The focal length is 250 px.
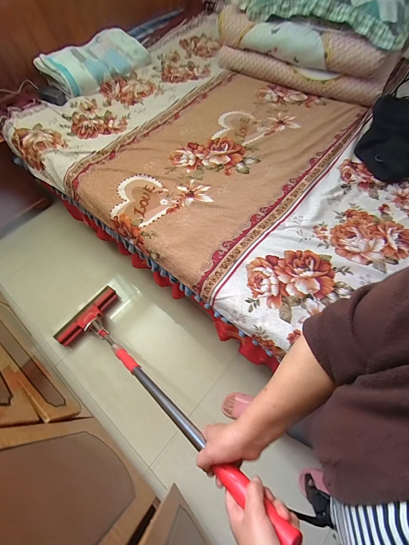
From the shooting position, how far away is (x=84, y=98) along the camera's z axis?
123.0cm

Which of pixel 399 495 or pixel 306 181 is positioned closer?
pixel 399 495

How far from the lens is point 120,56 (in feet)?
4.256

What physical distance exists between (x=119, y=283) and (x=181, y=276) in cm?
57.6

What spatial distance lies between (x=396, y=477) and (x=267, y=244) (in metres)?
0.677

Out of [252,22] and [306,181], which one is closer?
[306,181]

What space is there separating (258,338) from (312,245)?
348mm

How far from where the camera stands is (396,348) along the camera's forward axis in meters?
0.205

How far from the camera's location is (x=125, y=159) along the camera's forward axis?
3.385 ft

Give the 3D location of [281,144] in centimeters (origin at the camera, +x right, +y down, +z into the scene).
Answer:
(32.8, -54.4, 106.0)

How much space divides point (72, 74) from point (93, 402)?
152.0cm

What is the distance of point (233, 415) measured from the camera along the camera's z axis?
1.004 meters

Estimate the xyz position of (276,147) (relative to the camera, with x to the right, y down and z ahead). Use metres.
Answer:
(0.304, -0.530, 1.054)

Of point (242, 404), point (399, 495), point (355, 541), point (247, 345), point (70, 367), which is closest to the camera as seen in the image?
point (399, 495)

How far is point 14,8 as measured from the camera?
3.562ft

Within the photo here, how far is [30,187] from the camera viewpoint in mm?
1356

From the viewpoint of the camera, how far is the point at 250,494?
1.042ft

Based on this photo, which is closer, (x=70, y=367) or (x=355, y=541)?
(x=355, y=541)

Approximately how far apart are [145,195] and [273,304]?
0.610 m

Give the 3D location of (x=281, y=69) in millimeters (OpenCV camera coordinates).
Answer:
(379, -996, 1220)

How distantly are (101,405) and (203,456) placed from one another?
0.868 m

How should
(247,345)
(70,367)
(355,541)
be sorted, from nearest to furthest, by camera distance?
(355,541) < (247,345) < (70,367)

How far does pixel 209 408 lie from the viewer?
1119 millimetres
